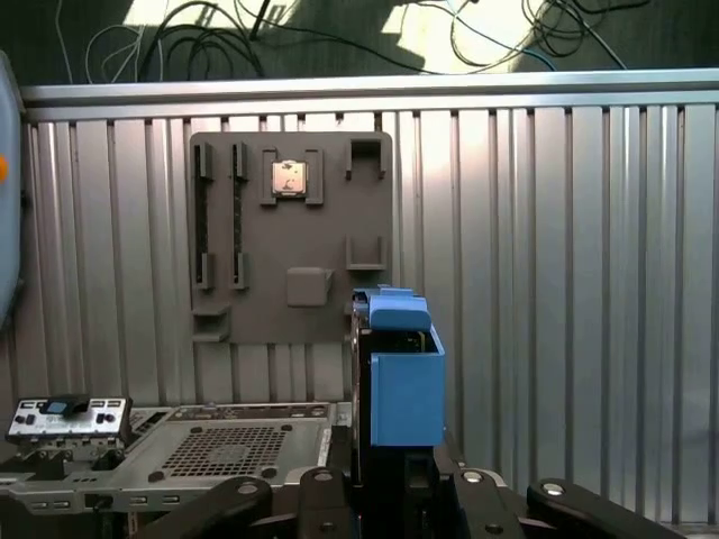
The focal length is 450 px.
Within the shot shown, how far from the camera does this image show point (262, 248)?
1.505 ft

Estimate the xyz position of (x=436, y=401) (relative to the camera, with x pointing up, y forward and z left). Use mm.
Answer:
(-32, 113, -20)

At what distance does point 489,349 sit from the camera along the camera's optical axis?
0.474m

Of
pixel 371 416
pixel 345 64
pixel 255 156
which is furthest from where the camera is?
pixel 345 64

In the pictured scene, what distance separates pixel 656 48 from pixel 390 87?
124.7 cm

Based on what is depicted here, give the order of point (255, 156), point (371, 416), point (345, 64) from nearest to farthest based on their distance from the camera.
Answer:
point (371, 416) < point (255, 156) < point (345, 64)

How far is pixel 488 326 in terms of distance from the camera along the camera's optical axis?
47.2 cm

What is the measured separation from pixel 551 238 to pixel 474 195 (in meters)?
0.093

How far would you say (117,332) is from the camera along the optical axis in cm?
47.1

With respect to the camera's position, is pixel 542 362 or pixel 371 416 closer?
pixel 371 416

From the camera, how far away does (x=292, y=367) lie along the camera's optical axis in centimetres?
47.5

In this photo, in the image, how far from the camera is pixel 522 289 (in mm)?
471

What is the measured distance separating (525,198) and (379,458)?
1.336 feet

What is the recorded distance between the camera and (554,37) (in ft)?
4.152

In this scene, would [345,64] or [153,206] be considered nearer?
[153,206]

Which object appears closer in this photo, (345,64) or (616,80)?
(616,80)

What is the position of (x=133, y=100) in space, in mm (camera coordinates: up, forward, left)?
(183, 459, 236)

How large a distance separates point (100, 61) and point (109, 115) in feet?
3.474

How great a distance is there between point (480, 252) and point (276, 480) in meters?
0.296

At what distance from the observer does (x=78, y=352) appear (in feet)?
1.548

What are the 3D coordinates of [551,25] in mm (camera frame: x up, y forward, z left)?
(720, 1263, -550)

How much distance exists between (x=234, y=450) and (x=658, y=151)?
50.9cm

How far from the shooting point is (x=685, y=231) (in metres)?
0.469
